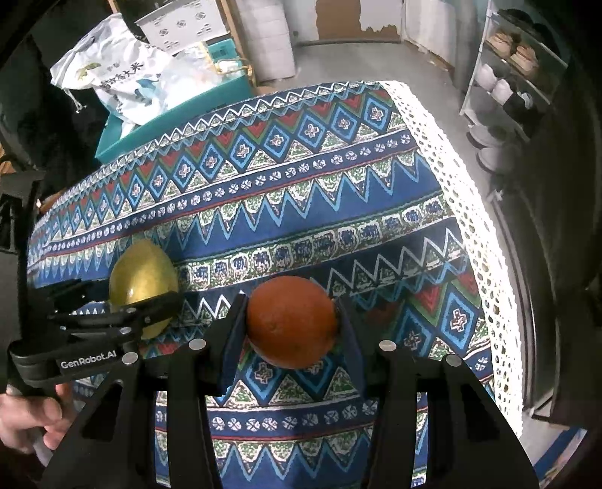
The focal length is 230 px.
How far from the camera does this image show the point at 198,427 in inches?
1.63

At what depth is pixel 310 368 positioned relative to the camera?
0.15m

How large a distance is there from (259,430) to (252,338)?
0.09m

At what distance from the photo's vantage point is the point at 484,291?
122mm

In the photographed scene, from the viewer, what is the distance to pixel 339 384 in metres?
0.14

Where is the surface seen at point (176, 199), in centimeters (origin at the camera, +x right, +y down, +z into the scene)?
(-12.3, -4.7, 22.5)

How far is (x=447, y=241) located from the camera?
143mm

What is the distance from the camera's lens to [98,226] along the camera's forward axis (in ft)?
0.77

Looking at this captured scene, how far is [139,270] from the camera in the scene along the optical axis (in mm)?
144

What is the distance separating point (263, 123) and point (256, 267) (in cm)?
15.4

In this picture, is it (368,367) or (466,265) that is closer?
(368,367)

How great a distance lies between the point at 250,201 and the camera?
207mm

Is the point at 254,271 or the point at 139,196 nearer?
the point at 254,271

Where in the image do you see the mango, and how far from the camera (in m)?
(141, 273), 0.144 m

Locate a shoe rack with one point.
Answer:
[512, 68]

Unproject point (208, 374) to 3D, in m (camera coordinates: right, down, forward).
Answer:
(-0.027, 0.044, 0.065)

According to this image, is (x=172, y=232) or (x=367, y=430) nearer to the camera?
(x=367, y=430)

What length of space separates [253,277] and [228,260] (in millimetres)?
29

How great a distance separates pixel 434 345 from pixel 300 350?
0.10 m
